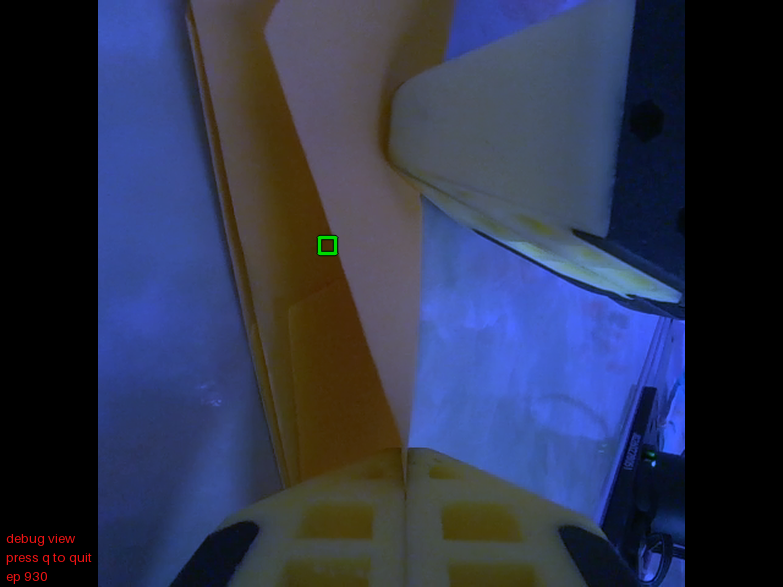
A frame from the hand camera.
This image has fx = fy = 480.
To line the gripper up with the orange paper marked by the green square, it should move 0.5 in to the left and 1.6 in up.
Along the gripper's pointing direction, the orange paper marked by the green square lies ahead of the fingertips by 0.3 in.
